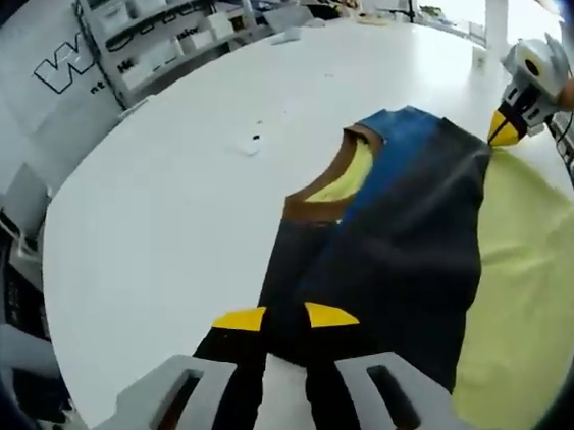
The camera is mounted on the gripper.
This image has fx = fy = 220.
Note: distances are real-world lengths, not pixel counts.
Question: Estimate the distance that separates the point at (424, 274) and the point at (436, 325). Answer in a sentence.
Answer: The straight-line distance between the point at (424, 274) and the point at (436, 325) is 42 millimeters.

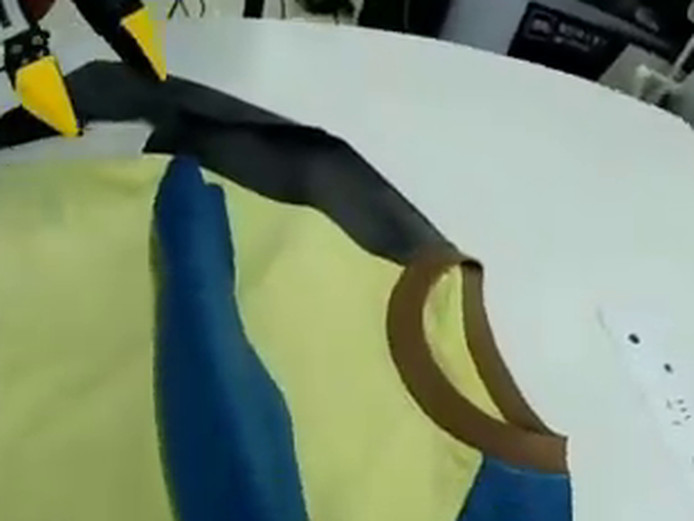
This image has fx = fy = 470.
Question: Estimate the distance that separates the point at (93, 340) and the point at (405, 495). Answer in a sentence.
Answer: The straight-line distance between the point at (93, 340) and the point at (405, 495) is 160 millimeters.

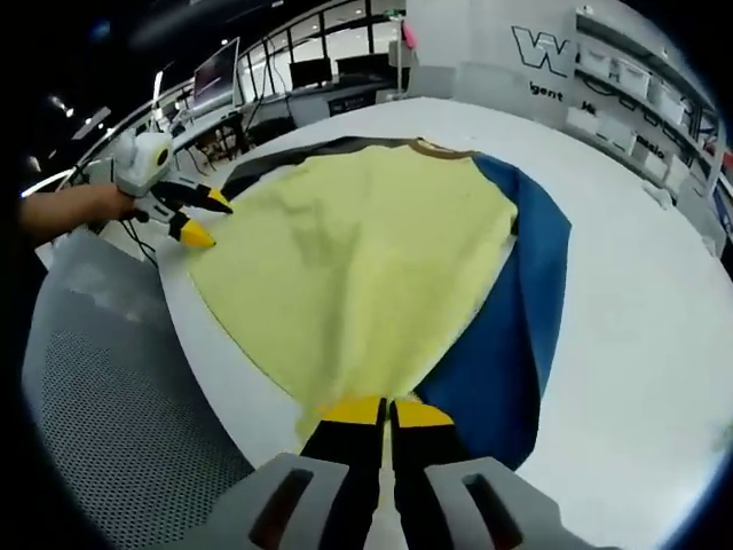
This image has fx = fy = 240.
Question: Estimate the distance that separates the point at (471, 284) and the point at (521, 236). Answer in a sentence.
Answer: The straight-line distance between the point at (471, 284) and the point at (521, 236) is 81 millimeters.

